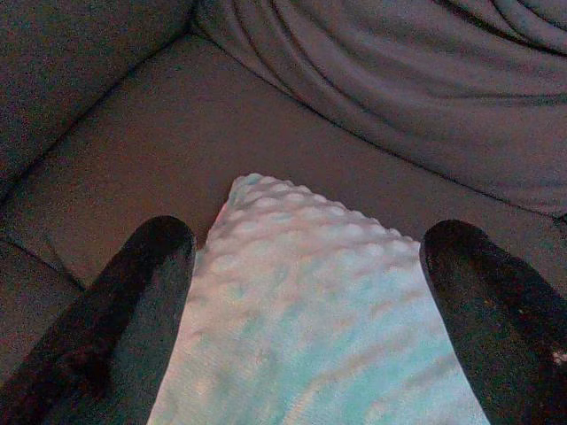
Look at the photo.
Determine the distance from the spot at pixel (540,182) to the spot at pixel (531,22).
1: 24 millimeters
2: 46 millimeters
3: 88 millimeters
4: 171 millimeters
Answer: 4
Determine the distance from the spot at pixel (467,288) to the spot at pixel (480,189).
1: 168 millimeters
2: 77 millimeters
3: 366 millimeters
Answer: 3
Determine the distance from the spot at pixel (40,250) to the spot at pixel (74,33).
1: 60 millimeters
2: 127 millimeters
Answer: 2
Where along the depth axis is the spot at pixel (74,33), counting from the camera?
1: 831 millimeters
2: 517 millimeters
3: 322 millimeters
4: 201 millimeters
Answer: 4
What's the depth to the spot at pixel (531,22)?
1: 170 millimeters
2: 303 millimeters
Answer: 2
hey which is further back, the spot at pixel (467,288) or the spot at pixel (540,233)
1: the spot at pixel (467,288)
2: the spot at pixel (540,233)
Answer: 2
